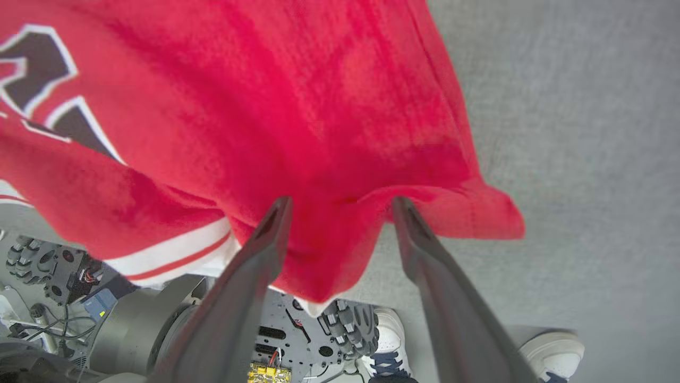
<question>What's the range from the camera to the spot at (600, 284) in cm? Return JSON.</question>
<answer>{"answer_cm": 13.7}</answer>
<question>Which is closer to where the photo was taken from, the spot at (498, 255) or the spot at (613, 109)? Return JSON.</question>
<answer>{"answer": "spot at (613, 109)"}</answer>
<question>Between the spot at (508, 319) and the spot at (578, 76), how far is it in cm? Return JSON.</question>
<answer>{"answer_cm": 13.7}</answer>
